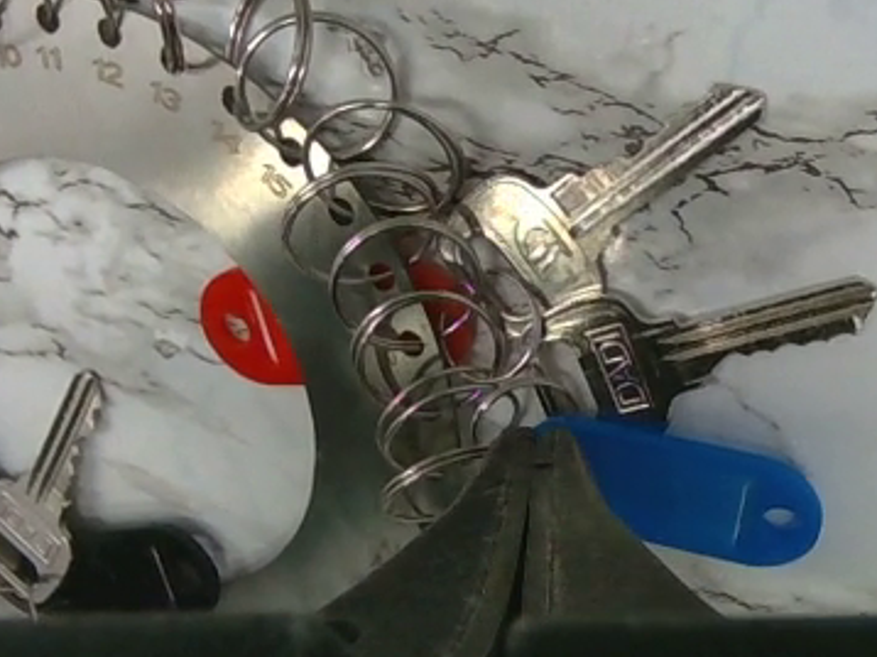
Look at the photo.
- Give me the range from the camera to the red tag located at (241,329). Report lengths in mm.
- 165 millimetres
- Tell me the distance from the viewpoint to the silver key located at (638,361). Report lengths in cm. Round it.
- 15 centimetres
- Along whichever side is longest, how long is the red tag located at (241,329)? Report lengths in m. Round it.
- 0.02 metres
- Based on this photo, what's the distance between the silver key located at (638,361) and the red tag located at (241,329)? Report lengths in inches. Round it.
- 3 inches
